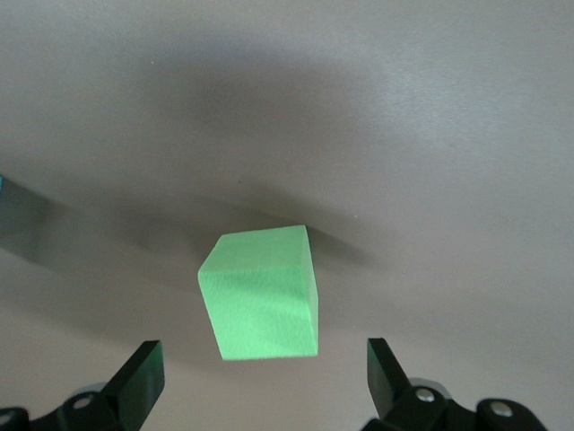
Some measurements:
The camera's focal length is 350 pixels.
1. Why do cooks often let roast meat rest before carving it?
Resting helps the meat keep more of its juices when it is cut.
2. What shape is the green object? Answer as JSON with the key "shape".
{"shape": "cube"}
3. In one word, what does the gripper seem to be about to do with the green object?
Grasping
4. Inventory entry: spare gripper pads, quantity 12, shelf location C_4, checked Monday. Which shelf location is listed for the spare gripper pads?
The spare gripper pads are listed at shelf location C_4.
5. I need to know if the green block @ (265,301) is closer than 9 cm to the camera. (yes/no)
No
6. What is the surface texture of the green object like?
Fine and slightly grainy
